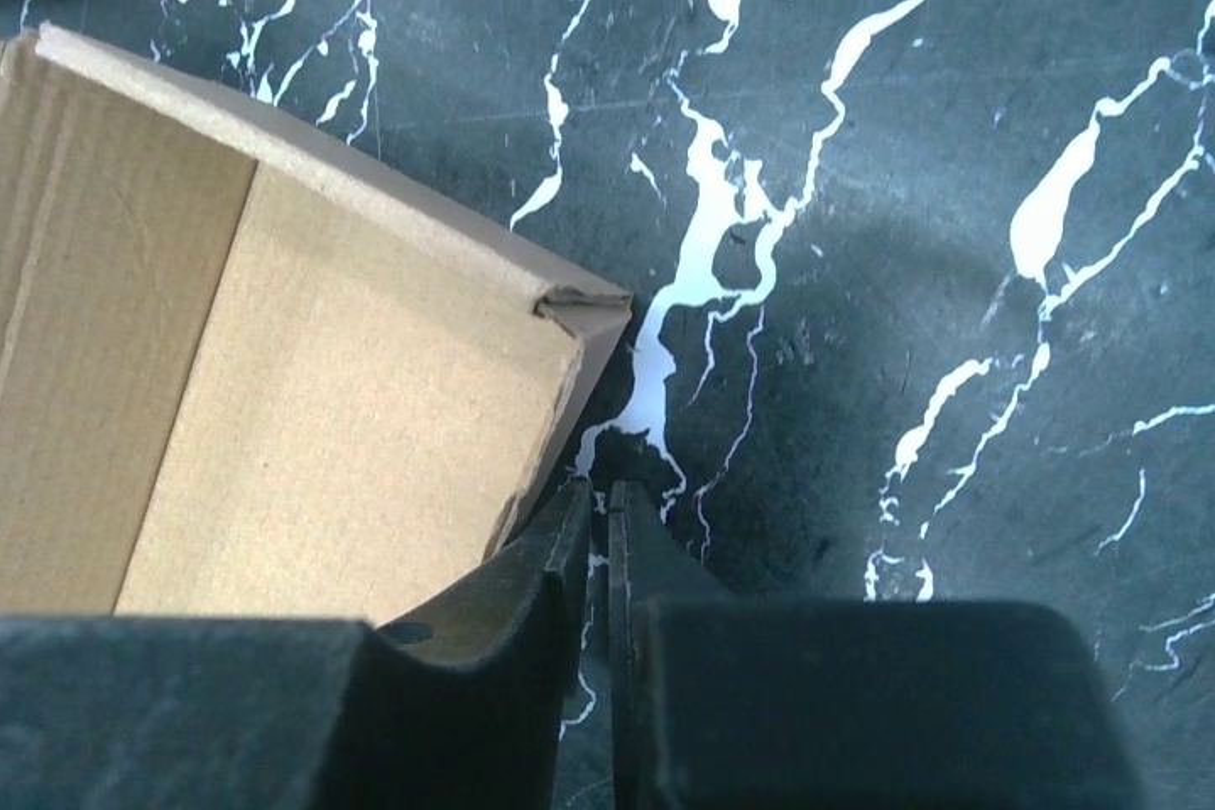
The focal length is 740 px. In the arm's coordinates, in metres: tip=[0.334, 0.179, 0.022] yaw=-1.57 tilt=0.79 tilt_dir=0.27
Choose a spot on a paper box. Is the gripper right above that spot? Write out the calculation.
Paper box: at (262, 362)
Spot straight below the gripper: (602, 493)
Error right in the image ≈ -0.080 m
Error up in the image ≈ 0.027 m
Image right, in the arm's axes = (cos(yaw), sin(yaw)) = (cos(-1.57), sin(-1.57)) = (0.001, -1.000)
Image up, in the arm's axes = (-sin(yaw), cos(yaw)) = (1.000, 0.001)
Move = error right · image right + error up · image up = -0.080 · (0.001, -1.000) + 0.027 · (1.000, 0.001) = (0.027, 0.080) m
New position = tip + move = (0.334, 0.179) + (0.027, 0.080) = (0.361, 0.259) m
Distance to move = √(0.027² + 0.080²) = 0.084 m
Lined up (within 0.02 m)? 0.084 ≥ 0.02, so no
